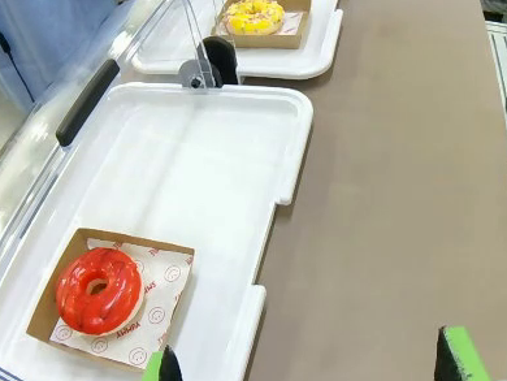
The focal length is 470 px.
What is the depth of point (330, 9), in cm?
72.1
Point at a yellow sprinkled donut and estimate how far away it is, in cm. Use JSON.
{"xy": [256, 16], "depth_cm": 69.6}
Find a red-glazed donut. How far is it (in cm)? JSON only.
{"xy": [100, 286], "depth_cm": 44.4}
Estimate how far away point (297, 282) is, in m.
0.458
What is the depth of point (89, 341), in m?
0.431
